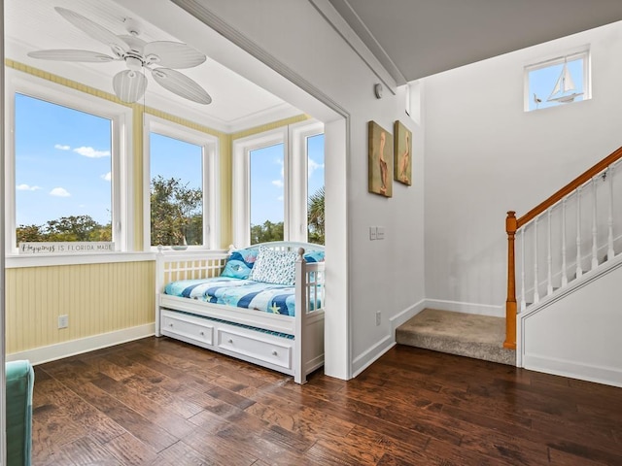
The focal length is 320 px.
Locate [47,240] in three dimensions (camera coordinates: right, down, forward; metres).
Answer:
(-2.39, 0.07, 2.87)

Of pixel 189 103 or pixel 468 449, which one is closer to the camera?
pixel 468 449

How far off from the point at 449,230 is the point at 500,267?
0.68 m

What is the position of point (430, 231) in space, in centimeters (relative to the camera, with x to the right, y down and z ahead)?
(150, -2, 401)

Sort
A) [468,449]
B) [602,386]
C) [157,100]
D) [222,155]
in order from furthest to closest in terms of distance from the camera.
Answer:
[222,155] > [157,100] > [602,386] > [468,449]

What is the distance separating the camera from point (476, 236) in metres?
3.71

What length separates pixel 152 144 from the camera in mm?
3717

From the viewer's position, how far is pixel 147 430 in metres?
1.73

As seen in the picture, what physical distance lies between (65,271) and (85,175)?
958 mm

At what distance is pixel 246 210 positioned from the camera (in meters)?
4.48

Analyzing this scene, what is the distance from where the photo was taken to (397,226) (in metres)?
3.22

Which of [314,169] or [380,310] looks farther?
[314,169]

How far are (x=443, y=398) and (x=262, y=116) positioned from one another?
361 centimetres

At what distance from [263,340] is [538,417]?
186cm

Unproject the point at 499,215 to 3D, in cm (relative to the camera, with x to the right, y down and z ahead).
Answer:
(212, -20, 357)

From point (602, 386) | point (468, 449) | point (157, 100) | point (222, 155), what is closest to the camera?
point (468, 449)

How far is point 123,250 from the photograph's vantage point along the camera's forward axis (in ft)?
10.9

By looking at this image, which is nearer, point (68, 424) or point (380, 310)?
point (68, 424)

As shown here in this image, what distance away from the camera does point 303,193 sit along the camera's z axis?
3.92 meters

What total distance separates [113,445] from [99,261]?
1970 millimetres

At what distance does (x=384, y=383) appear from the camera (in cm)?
229

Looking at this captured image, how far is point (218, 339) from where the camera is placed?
114 inches

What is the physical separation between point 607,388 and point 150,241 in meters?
4.20
